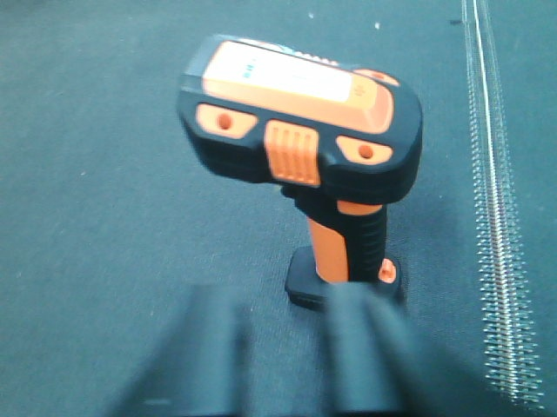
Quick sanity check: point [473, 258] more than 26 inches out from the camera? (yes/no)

no

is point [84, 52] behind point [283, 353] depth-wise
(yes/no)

yes

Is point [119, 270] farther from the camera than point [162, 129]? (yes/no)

no

